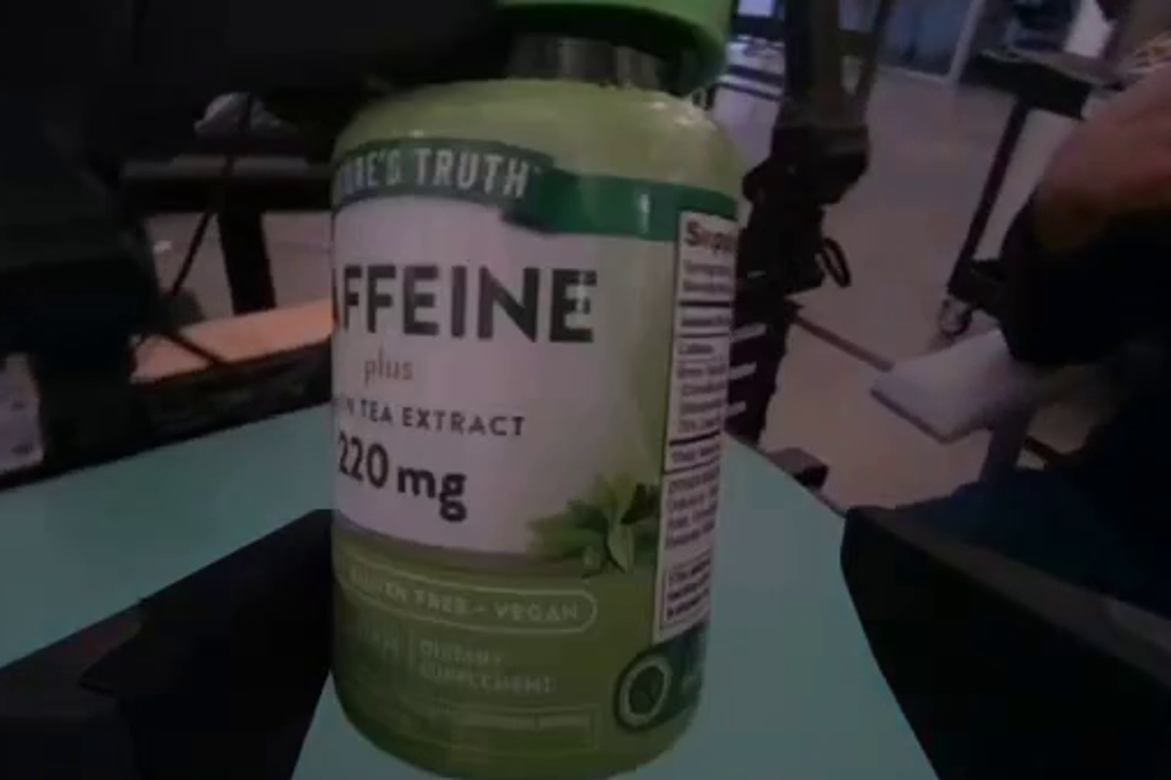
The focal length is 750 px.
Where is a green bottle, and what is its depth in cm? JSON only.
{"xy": [538, 184], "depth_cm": 7.4}
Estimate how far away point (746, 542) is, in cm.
41.7
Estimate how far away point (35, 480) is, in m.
0.427
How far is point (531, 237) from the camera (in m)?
0.074
